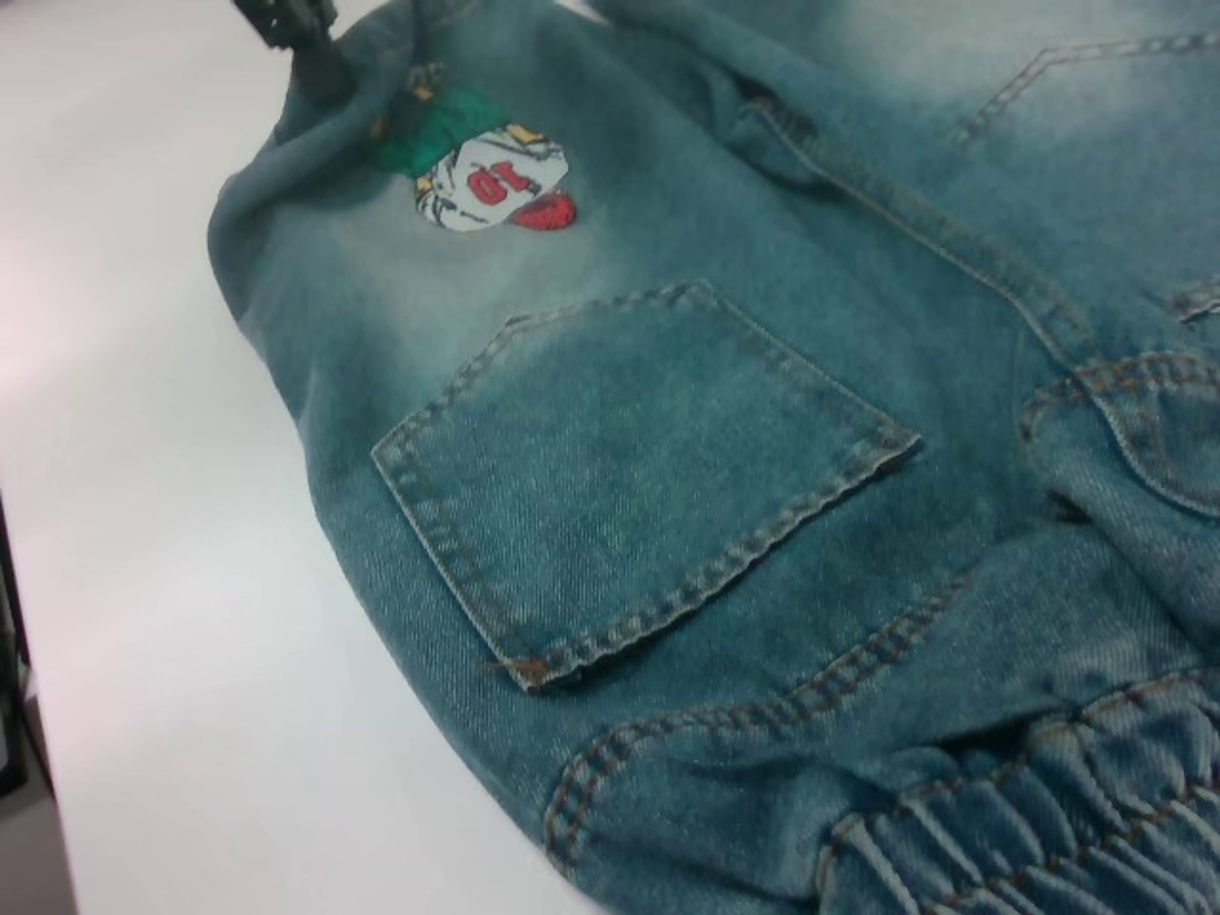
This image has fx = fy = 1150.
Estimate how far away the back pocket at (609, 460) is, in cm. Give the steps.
Actual span ≈ 12.2 cm
Opposite edges: (448, 583), (771, 338)
Span in the image = sqrt((771 - 448)^2 + (583 - 338)^2) = 405 px
Distance from the camera = focal length * actual span / span in the image = 1150 * 12.2 / 405 = 34.6 cm
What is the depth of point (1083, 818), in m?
0.227
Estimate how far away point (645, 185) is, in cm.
42.2
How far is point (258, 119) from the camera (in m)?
0.553
